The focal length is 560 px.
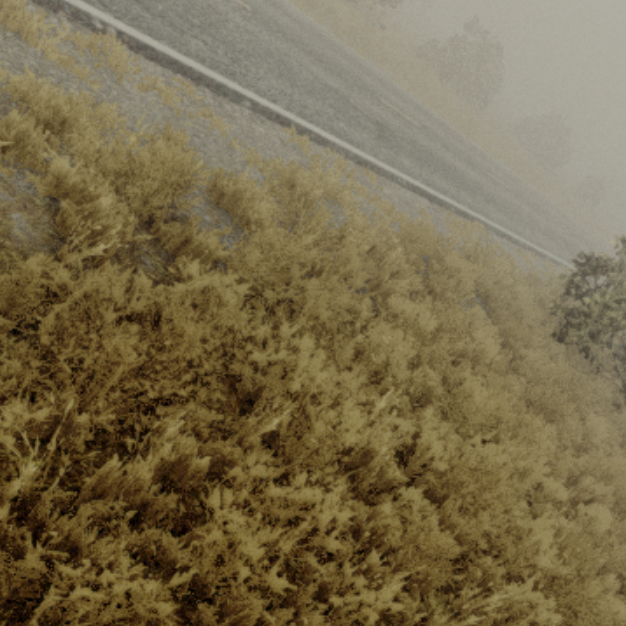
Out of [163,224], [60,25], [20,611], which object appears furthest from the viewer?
[60,25]

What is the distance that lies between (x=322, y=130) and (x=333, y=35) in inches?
342

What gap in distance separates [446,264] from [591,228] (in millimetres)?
34034

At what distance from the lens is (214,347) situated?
4.11 m

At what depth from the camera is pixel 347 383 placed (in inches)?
187

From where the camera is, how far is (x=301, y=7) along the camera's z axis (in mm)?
17610

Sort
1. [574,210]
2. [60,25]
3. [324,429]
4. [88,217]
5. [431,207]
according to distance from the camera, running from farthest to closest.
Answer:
[574,210] > [431,207] > [60,25] > [88,217] > [324,429]

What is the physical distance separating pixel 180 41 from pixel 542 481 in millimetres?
7344

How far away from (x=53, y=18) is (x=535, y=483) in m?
7.23

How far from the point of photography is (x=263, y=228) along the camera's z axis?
606 cm

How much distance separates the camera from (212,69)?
840 centimetres

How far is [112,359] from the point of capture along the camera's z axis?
3189mm

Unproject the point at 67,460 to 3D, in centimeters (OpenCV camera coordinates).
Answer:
(-124, 78, 300)

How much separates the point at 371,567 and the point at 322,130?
775 cm

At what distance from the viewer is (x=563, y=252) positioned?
757 inches

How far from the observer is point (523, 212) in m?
18.7

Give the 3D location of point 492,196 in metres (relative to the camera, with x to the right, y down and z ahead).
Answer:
(5.34, -3.37, 16.51)

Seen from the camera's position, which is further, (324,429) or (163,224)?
(163,224)

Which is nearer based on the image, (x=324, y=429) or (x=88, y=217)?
(x=324, y=429)

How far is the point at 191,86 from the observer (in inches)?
298

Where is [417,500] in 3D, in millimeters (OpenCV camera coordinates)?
(864, 1562, 4403)

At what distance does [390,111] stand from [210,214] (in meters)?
9.98

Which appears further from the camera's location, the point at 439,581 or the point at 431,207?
the point at 431,207
